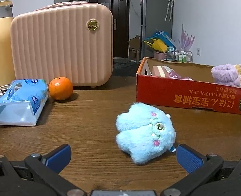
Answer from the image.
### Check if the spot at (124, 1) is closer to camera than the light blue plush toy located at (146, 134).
no

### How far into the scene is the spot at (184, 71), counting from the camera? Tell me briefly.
Looks like 550 millimetres.

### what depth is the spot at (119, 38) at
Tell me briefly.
It's 4589 millimetres away.

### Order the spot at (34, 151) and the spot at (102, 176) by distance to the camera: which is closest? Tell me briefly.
The spot at (102, 176), it seems.

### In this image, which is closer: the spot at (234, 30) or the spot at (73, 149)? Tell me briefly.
The spot at (73, 149) is closer to the camera.

